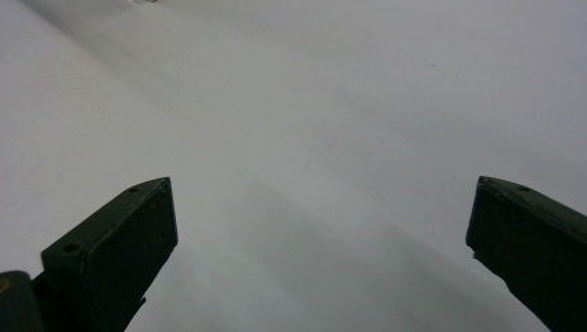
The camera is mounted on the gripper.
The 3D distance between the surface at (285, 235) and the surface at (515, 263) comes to seventy-nine millimetres.
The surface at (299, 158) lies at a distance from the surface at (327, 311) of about sixty-nine millimetres.
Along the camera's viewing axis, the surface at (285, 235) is one hundred twenty-seven millimetres out.
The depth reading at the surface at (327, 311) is one hundred eleven millimetres.
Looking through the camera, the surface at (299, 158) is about one hundred forty-seven millimetres away.
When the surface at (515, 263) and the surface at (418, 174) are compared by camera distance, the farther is the surface at (418, 174).
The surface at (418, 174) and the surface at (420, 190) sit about eight millimetres from each other.
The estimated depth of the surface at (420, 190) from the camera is one hundred thirty-three millimetres.
